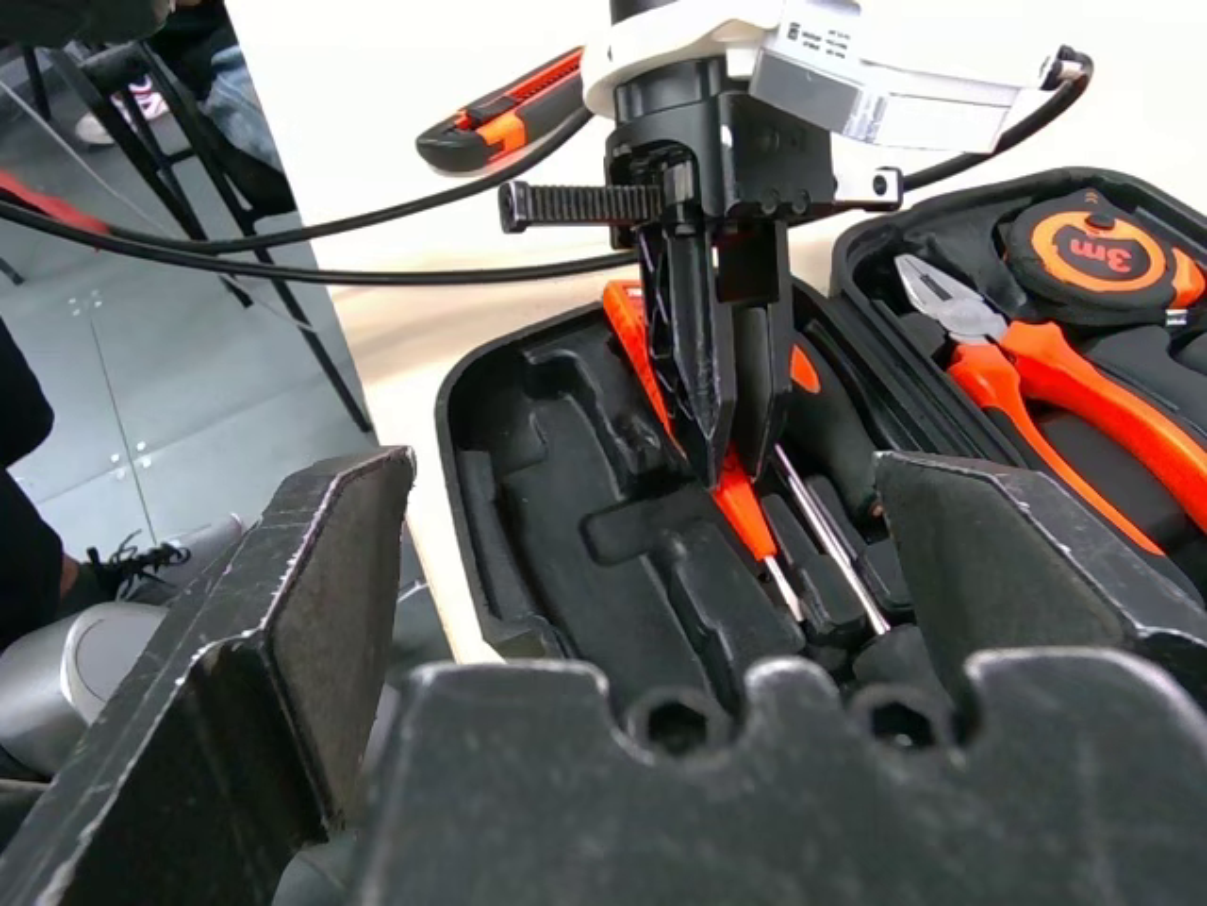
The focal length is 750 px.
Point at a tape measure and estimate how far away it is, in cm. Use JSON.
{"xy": [1087, 263], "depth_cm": 26.1}
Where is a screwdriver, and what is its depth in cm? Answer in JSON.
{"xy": [736, 499], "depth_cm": 21.9}
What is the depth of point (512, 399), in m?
0.26
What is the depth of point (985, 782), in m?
0.04
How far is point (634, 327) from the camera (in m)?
0.24
